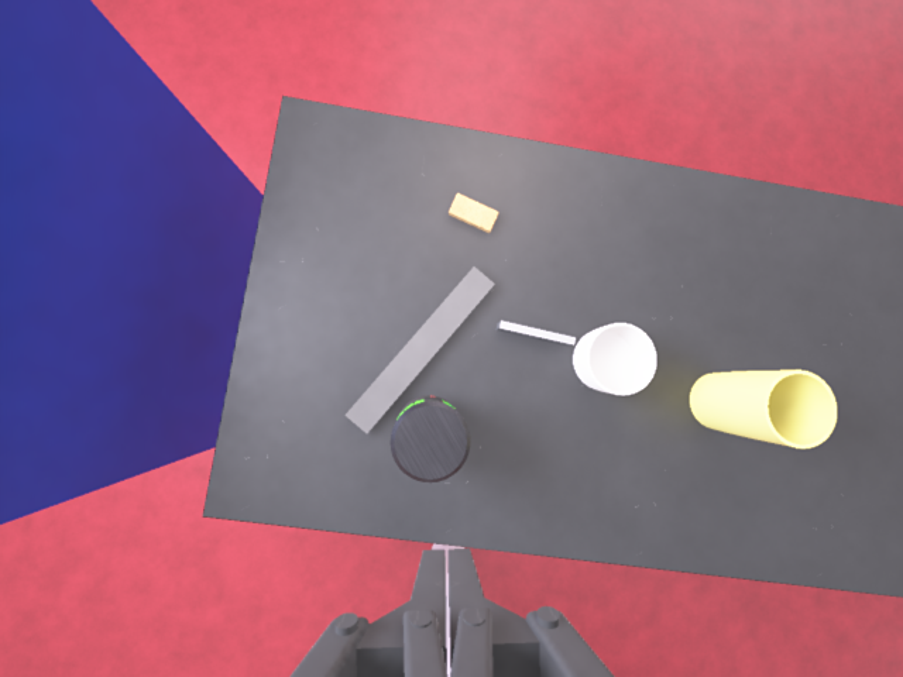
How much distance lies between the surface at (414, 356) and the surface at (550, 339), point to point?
161 mm
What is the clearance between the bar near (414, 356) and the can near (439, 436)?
13 mm
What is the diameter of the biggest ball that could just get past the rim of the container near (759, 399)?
68 mm
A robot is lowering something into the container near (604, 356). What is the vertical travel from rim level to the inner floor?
44 mm
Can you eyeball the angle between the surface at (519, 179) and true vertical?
90°
